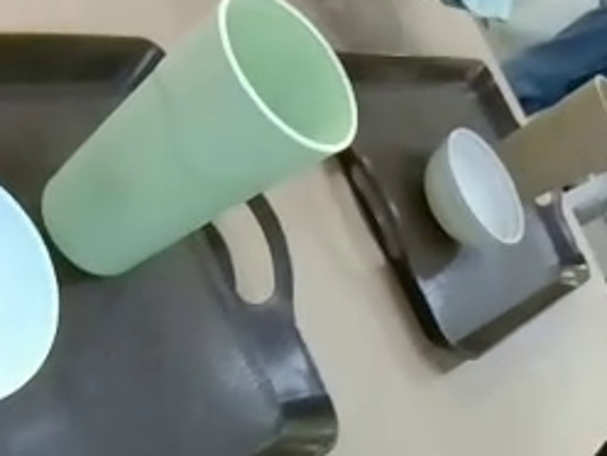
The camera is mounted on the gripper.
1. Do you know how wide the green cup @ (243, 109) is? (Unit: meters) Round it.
From the image, the width of the green cup @ (243, 109) is estimated at 0.08 m.
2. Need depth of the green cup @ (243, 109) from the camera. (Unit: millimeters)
The z-distance from the camera to the green cup @ (243, 109) is 393 mm.
